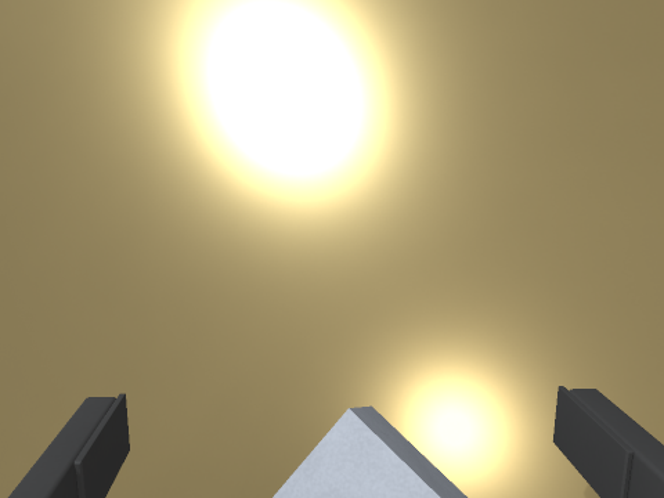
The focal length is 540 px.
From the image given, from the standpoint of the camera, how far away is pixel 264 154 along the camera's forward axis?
0.170 m

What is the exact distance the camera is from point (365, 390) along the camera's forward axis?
14.3 cm

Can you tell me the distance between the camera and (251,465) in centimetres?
14.6

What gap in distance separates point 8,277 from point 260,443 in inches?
4.30

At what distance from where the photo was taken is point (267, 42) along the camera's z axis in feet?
0.592

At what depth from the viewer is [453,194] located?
15.1 cm

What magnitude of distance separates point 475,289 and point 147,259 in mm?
101

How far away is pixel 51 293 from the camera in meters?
0.177

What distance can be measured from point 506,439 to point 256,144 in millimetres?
111

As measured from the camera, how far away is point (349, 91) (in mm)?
168

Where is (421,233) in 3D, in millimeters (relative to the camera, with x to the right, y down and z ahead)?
(25, -4, 151)

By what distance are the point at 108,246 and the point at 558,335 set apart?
0.138m

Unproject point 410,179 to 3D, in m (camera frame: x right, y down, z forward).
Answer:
(0.022, -0.020, 0.155)

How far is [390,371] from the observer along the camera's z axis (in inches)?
5.64

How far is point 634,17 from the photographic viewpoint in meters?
0.151

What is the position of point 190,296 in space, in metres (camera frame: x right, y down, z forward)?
(-0.043, 0.015, 0.164)

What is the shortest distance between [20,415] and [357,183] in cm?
13.0
